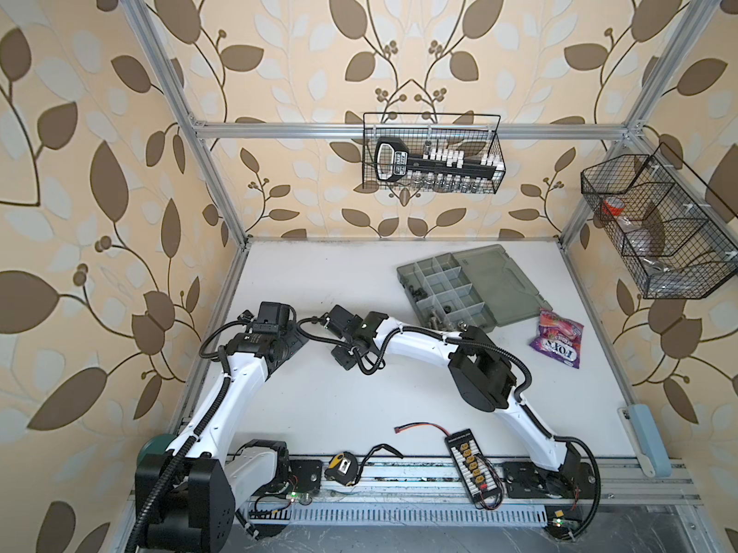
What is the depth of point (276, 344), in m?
0.60
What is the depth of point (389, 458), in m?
0.79
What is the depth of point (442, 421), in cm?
83.0
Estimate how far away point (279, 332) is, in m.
0.67
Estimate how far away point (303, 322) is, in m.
0.81
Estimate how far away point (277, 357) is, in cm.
61.7
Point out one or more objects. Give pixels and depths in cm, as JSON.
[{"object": "grey compartment organizer box", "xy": [485, 284], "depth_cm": 109.8}, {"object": "red black cable", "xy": [401, 427], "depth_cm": 82.6}, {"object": "black charger board", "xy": [462, 445], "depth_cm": 78.0}, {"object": "yellow black tape measure", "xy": [342, 463], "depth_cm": 74.9}]
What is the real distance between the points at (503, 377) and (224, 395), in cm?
45.3
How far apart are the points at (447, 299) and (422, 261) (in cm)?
14.7
